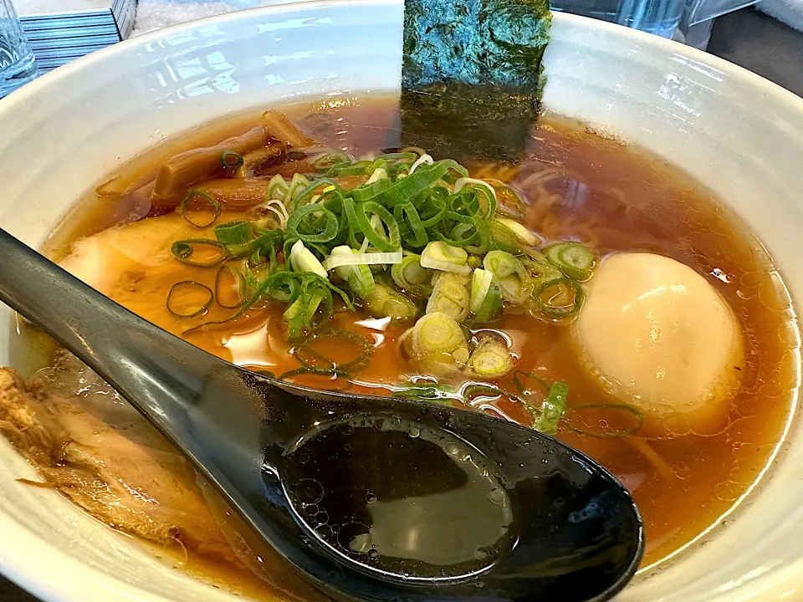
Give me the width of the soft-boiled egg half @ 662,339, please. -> Just about 37 mm.
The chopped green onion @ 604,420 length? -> around 19 mm
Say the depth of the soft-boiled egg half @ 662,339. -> It's 205 mm away.
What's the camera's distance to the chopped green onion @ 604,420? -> Roughly 200 mm.
